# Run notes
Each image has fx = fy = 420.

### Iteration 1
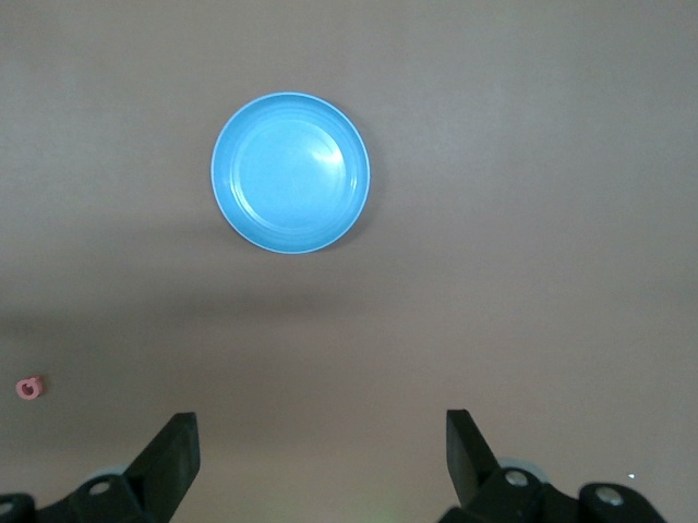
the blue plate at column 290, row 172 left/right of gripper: left
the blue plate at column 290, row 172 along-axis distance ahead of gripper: 39.4 cm
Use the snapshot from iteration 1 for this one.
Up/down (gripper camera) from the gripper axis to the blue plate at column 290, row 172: up

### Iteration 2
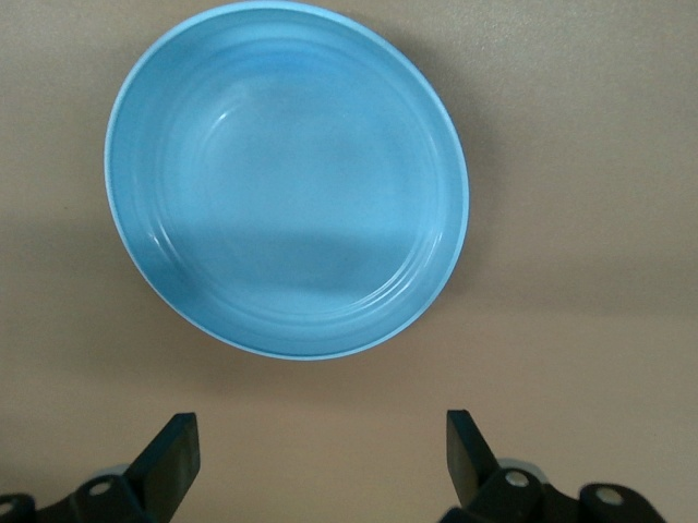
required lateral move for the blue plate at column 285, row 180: left

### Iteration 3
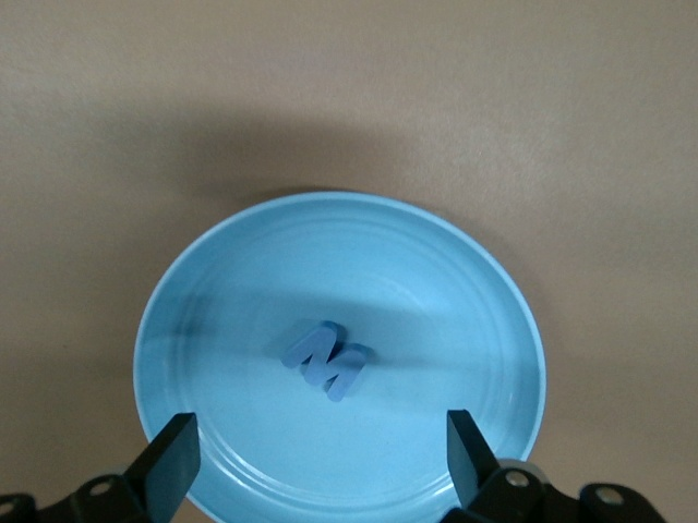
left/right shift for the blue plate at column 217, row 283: 5.4 cm left

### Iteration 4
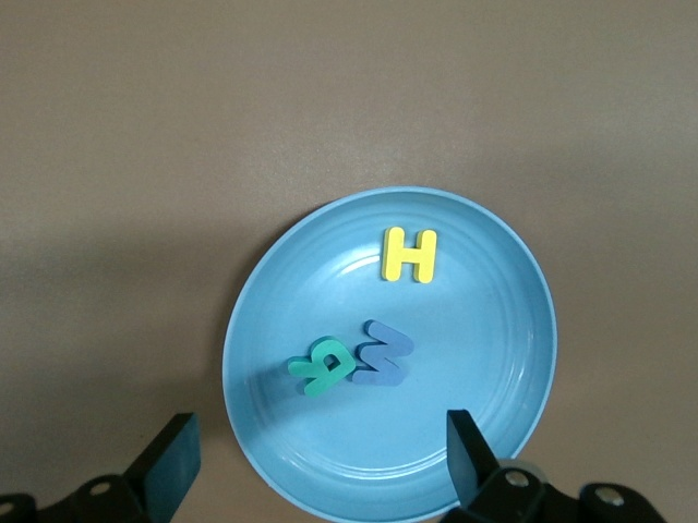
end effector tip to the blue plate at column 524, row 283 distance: 15.8 cm
